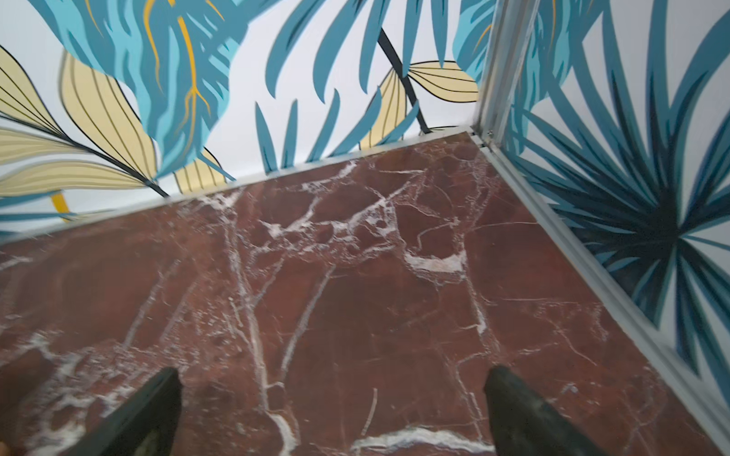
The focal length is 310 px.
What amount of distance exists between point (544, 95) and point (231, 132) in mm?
421

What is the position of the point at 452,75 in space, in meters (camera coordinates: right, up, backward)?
(0.126, 0.210, -0.456)

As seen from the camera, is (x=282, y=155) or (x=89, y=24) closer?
(x=89, y=24)

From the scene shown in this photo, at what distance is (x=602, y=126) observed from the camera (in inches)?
13.54

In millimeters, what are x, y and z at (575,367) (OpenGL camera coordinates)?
(173, -107, -288)

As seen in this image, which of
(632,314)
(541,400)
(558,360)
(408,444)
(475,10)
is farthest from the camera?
(475,10)

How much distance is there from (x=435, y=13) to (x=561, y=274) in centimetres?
32.1

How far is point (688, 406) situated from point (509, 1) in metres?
0.413

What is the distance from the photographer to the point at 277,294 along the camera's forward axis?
1.107 ft

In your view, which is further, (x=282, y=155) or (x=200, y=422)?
(x=282, y=155)

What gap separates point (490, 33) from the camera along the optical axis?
427mm

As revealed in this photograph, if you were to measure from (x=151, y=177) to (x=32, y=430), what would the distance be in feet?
0.995

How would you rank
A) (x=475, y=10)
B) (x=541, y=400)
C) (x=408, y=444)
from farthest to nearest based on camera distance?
1. (x=475, y=10)
2. (x=408, y=444)
3. (x=541, y=400)

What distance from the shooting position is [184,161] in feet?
1.428

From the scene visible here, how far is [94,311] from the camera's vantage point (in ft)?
1.091

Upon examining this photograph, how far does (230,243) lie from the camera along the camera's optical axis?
1.250 feet

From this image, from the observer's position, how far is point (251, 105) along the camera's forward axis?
0.406 m

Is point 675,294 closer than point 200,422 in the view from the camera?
No

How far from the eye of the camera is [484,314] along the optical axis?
316mm

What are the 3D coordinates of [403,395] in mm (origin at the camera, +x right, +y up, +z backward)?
(31, -132, -278)

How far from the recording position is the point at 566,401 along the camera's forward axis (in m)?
0.274

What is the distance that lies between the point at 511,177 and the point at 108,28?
511 mm

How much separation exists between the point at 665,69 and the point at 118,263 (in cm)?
60.1
